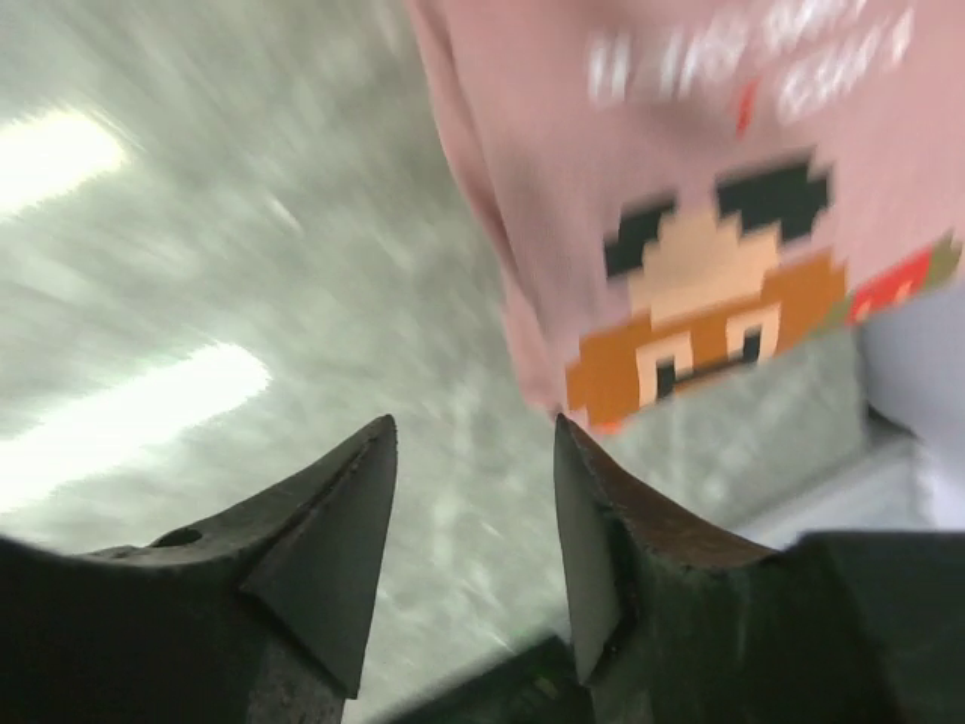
Operator: How far away is the pink tee at (680, 228) from the hand's fingertips? In centimeters, please.
Robot: 9.6cm.
